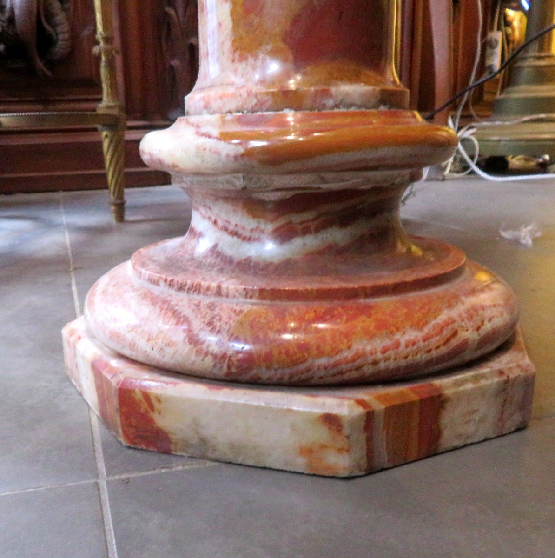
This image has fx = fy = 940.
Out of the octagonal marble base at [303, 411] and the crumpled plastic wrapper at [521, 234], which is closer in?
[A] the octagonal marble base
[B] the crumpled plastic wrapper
A
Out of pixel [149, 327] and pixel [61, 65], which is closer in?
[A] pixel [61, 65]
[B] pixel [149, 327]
B
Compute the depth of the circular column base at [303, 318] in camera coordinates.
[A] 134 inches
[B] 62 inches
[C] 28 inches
C
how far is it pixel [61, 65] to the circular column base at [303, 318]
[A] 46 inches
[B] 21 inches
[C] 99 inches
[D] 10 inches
A
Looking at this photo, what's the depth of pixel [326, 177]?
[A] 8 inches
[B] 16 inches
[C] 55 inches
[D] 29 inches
D
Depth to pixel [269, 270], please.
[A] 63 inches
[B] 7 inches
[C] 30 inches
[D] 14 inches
C
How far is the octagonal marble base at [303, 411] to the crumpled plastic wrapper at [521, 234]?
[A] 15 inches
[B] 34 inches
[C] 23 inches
C
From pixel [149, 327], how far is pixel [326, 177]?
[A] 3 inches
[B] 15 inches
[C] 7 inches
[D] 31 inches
C
